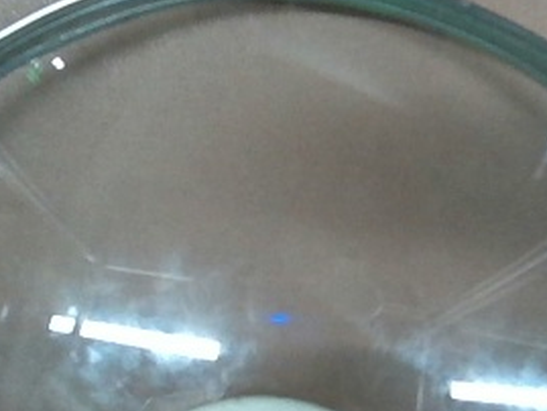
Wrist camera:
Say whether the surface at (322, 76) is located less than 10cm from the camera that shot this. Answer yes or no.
no

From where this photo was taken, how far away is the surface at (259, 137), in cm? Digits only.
19.5

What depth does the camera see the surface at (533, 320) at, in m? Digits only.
0.197

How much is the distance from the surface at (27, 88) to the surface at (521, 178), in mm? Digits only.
121

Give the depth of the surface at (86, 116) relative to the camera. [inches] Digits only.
7.7

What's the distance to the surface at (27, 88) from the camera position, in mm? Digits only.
196

